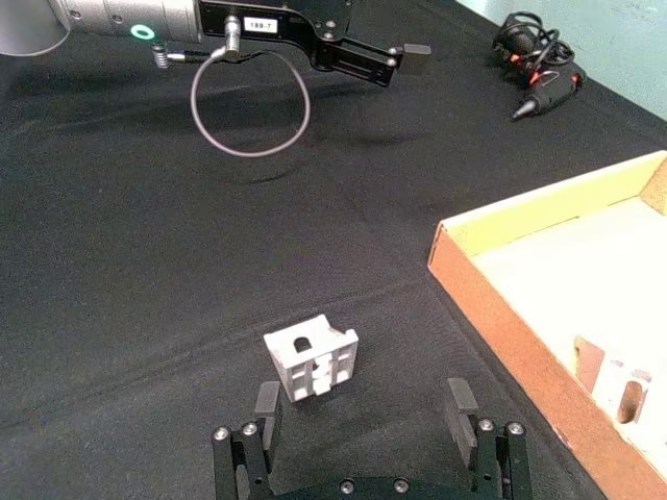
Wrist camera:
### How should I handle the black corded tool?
Hold it by its body, keep clear of the pointed tip in case it's hot, and don't tug the cord.

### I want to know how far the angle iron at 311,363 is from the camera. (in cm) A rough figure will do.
18 cm.

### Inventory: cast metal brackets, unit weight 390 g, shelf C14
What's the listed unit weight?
390 g

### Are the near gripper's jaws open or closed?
Open, with nothing between them

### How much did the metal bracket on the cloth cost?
Can't tell from the photo

